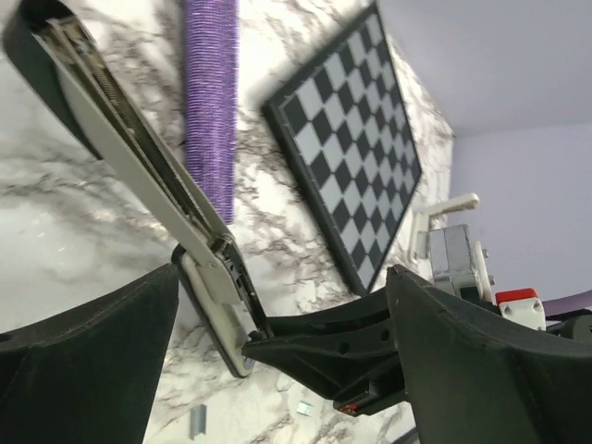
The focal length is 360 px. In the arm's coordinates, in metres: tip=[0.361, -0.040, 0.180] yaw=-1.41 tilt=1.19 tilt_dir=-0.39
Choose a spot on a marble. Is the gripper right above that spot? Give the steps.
Marble: at (79, 236)
Where the gripper would land: (99, 259)
Offset right in the picture: about -0.014 m
Offset up in the picture: about 0.015 m
Picture right, in the arm's axes = (cos(yaw), sin(yaw)) = (cos(-1.41), sin(-1.41)) = (0.160, -0.987)
Picture up, in the arm's axes = (-sin(yaw), cos(yaw)) = (0.987, 0.160)
Move = offset right * picture right + offset up * picture up = -0.014 * (0.160, -0.987) + 0.015 * (0.987, 0.160) = (0.013, 0.016) m
Target = tip + move = (0.361, -0.040) + (0.013, 0.016) = (0.374, -0.024) m
Length of the move = sqrt(0.013^2 + 0.016^2) = 0.021 m
Lined up (within 0.02 m)? 0.021 >= 0.02, so no
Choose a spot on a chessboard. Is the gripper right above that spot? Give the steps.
Chessboard: at (338, 120)
Where the gripper would land: (99, 259)
Offset right in the picture: about 0.268 m
Offset up in the picture: about 0.160 m
Picture right, in the arm's axes = (cos(yaw), sin(yaw)) = (cos(-1.41), sin(-1.41)) = (0.160, -0.987)
Picture up, in the arm's axes = (-sin(yaw), cos(yaw)) = (0.987, 0.160)
Move = offset right * picture right + offset up * picture up = 0.268 * (0.160, -0.987) + 0.160 * (0.987, 0.160) = (0.201, -0.239) m
Target = tip + move = (0.361, -0.040) + (0.201, -0.239) = (0.562, -0.279) m
Length of the move = sqrt(0.201^2 + (-0.239)^2) = 0.312 m
Lined up (within 0.02 m)? 0.312 >= 0.02, so no
